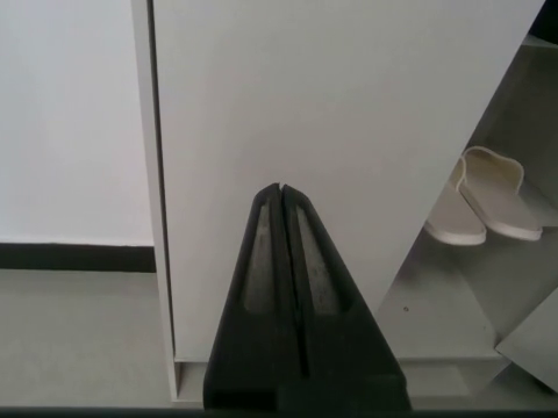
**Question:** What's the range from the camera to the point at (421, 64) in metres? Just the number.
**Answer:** 0.271

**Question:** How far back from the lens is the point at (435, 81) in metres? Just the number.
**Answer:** 0.281

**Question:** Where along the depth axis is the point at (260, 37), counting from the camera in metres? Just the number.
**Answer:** 0.238

